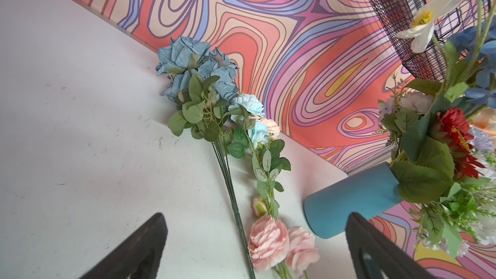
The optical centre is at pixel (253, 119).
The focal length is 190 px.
Give the coordinates of the green leaf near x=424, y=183 relative to where the fingertips meet when the gripper is closed, in centimeters, camera axes x right, y down, z forward.
Answer: 28.5, 5.1, 21.8
How far and in which direction is the blue vase from the gripper's fingertips? Give it as x, y, z in centimeters using camera axes x right, y down, z forward.
Answer: 22.6, 9.3, 28.6
